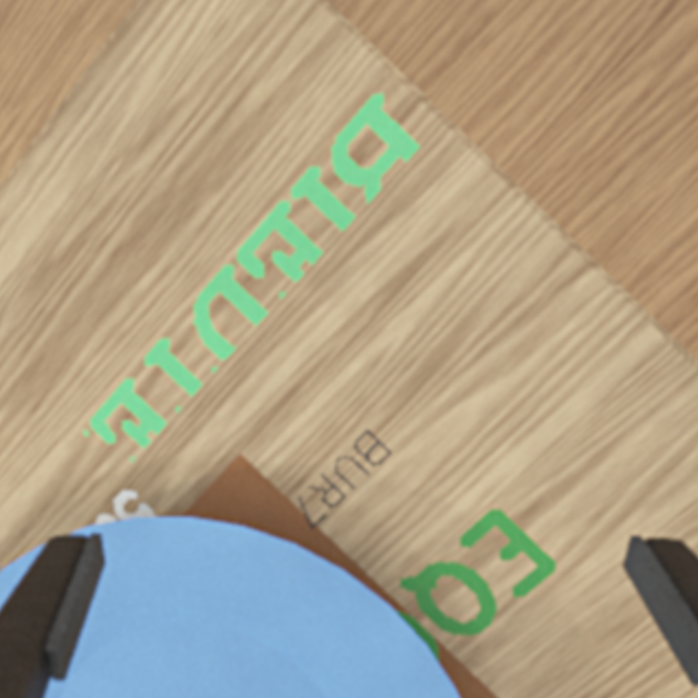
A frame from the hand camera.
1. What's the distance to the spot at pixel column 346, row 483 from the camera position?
Roughly 21.7 centimeters.
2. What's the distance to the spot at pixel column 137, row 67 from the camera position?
Roughly 20.6 centimeters.
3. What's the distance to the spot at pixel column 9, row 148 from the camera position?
Roughly 92.9 centimeters.
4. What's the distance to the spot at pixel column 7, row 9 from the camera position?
Roughly 90.6 centimeters.
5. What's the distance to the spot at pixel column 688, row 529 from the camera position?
Roughly 21.1 centimeters.
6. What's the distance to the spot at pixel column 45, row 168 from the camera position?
Roughly 21.1 centimeters.
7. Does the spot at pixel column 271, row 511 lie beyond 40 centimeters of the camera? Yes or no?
No.
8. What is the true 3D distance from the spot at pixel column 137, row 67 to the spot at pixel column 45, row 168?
Roughly 3.9 centimeters.
